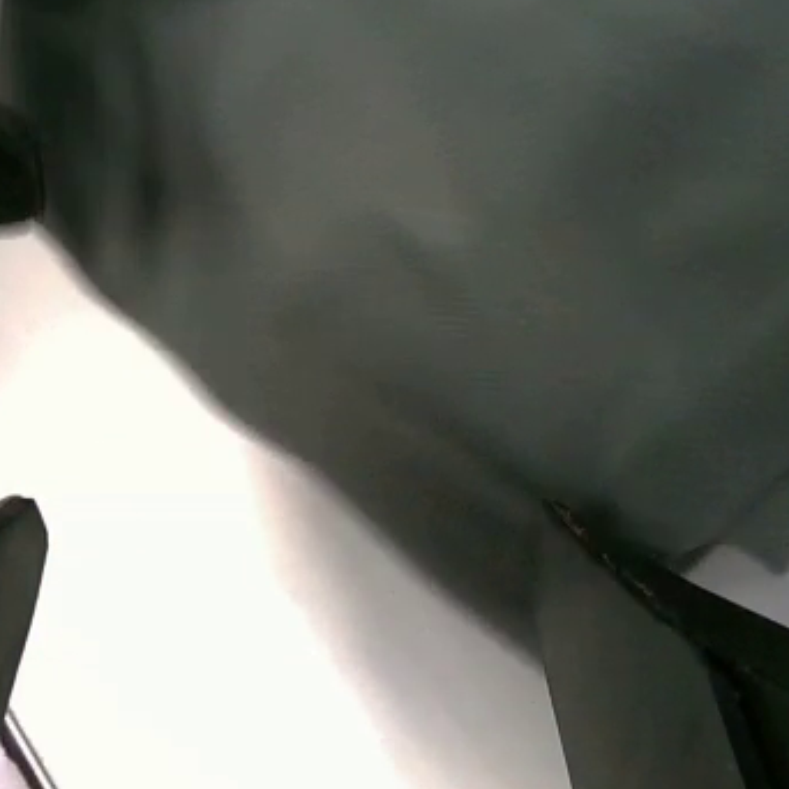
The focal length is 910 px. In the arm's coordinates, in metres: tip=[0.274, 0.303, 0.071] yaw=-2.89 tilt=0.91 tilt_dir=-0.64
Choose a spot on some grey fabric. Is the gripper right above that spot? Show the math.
Grey fabric: pixel (529, 176)
Spot straight below the gripper: (386, 480)
Error right in the picture ≈ 0.027 m
Error up in the picture ≈ 0.056 m
Picture right, in the arm's axes = (cos(yaw), sin(yaw)) = (cos(-2.89), sin(-2.89)) = (-0.969, -0.249)
Picture up, in the arm's axes = (-sin(yaw), cos(yaw)) = (0.249, -0.969)
Move = error right * picture right + error up * picture up = 0.027 * (-0.969, -0.249) + 0.056 * (0.249, -0.969) = (-0.012, -0.061) m
Target = tip + move = (0.274, 0.303) + (-0.012, -0.061) = (0.262, 0.242) m
Length of the move = sqrt((-0.012)^2 + (-0.061)^2) = 0.062 m
Lined up (within 0.02 m)? 0.062 >= 0.02, so no
